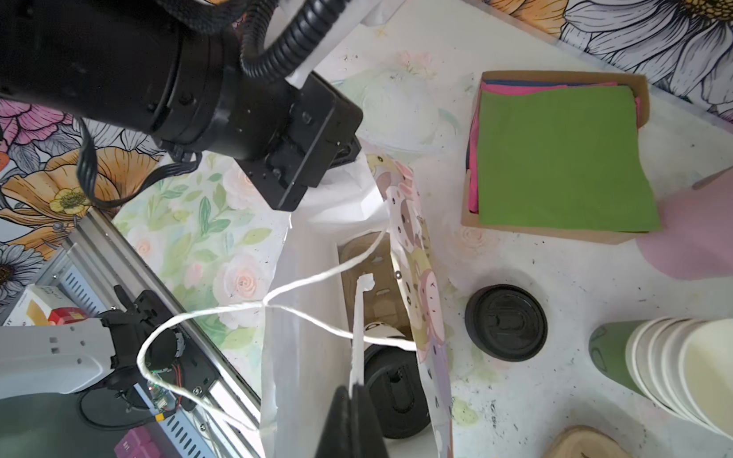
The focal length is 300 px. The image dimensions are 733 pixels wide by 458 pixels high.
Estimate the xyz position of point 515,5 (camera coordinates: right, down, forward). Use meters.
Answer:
(0.255, -0.360, 0.533)

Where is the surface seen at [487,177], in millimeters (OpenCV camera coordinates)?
(164, -65, 416)

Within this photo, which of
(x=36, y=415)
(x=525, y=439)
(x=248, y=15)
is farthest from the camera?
(x=36, y=415)

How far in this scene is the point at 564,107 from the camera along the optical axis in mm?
431

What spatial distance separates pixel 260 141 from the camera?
15.3 cm

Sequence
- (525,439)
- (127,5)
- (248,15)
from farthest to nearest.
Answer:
(525,439) > (248,15) > (127,5)

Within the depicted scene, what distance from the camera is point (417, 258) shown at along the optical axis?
230 mm

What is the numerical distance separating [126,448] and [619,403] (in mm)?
692

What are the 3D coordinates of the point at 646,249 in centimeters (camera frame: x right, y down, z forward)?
(36.7, 2.5, 41.2)

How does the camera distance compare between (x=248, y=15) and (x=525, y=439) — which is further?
(x=525, y=439)

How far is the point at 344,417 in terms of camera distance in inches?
3.04

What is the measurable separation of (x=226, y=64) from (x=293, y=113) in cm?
3.8

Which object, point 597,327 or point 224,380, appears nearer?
point 597,327

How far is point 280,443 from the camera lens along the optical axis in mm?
189

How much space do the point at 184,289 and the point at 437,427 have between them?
1.561 feet

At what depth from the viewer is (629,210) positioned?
1.239ft

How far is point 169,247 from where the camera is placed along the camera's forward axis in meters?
0.516

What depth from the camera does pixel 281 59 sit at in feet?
0.326

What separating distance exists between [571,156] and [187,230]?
61.3 cm

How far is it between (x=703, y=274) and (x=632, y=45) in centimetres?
31.9

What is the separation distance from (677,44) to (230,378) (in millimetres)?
779

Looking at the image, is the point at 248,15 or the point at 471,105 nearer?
the point at 248,15

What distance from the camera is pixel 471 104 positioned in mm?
501
